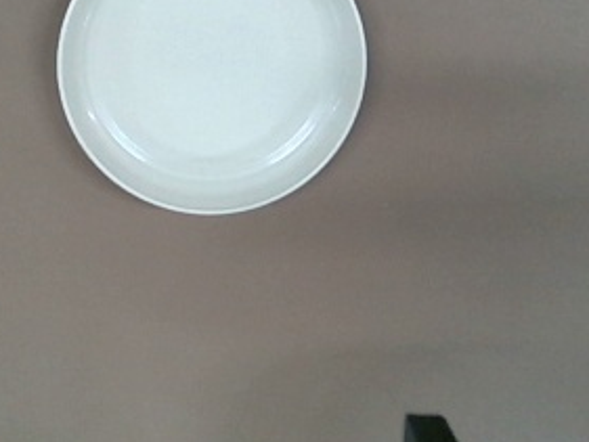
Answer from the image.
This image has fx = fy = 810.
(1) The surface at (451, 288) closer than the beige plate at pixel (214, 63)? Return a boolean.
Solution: False
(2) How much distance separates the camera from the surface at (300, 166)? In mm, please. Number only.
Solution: 555
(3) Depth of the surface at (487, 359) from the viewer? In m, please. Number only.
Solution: 0.658
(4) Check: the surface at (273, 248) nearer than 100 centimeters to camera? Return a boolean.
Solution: True
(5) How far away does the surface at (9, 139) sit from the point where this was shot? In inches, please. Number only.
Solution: 21.0
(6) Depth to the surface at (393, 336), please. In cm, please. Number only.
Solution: 63.7
